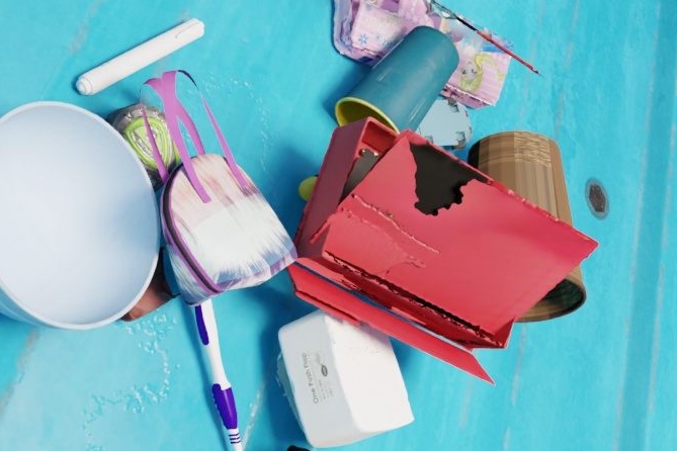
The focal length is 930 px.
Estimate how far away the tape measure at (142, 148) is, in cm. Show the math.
Opposite edges: (109, 114), (160, 188)
Real size ≈ 7.0 cm
Apparent size = sqrt((160 - 109)^2 + (188 - 114)^2) = 90 px
Distance from the camera = focal length * real size / apparent size = 930 * 7.0 / 90 = 72.3 cm
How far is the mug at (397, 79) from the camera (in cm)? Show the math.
Opposite edges: (341, 126), (439, 30)
Real size ≈ 13.2 cm
Apparent size = sqrt((439 - 341)^2 + (126 - 30)^2) = 137 px
Distance from the camera = focal length * real size / apparent size = 930 * 13.2 / 137 = 89.6 cm
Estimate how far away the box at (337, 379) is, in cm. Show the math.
Opposite edges: (318, 310), (362, 440)
Real size ≈ 11.5 cm
Apparent size = sqrt((362 - 318)^2 + (440 - 310)^2) = 137 px
Distance from the camera = focal length * real size / apparent size = 930 * 11.5 / 137 = 78.1 cm
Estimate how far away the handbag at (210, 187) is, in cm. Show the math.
Opposite edges: (147, 80), (269, 278)
Real size ≈ 17.5 cm
Apparent size = sqrt((269 - 147)^2 + (278 - 80)^2) = 233 px
Distance from the camera = focal length * real size / apparent size = 930 * 17.5 / 233 = 69.8 cm
